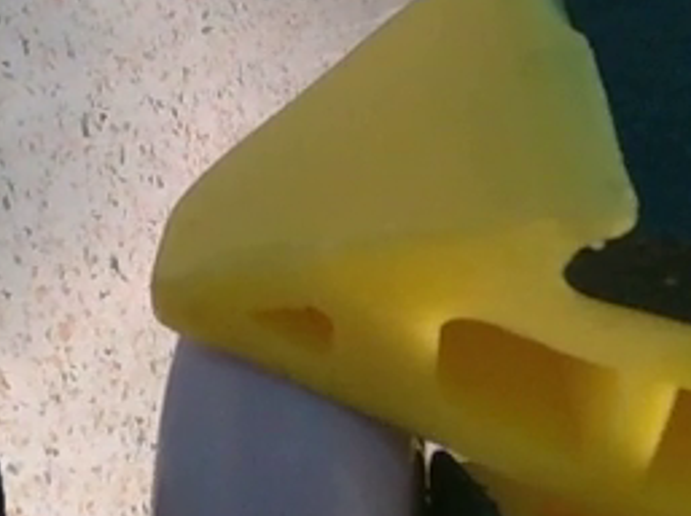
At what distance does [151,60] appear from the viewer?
26.8cm

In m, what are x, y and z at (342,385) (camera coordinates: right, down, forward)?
(0.000, 0.009, 0.075)

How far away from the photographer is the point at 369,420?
7.8 centimetres

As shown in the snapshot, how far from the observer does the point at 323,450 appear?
7.6 cm

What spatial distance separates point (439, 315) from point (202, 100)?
0.782 feet

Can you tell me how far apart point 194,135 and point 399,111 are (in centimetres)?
21.8

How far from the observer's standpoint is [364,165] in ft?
0.235

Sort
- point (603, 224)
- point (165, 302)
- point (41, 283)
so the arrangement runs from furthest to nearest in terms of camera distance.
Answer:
point (41, 283)
point (165, 302)
point (603, 224)

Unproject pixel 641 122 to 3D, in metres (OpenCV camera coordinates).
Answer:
(0.016, -0.008, 0.061)

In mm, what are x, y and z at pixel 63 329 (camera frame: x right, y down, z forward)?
(-57, 14, 210)

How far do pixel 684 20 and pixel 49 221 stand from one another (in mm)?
166

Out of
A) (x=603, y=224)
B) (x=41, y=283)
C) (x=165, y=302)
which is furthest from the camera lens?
(x=41, y=283)

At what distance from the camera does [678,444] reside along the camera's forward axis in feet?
0.225

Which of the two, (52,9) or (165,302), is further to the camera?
(52,9)

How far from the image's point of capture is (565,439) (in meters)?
0.071

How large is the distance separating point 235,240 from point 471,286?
0.020 meters

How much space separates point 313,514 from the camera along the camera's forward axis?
7.6cm

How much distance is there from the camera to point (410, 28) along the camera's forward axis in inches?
3.10

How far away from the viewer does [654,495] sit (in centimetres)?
7.0

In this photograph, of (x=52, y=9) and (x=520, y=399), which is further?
(x=52, y=9)

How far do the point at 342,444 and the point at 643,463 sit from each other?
2.0 centimetres

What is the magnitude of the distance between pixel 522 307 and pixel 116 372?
176mm
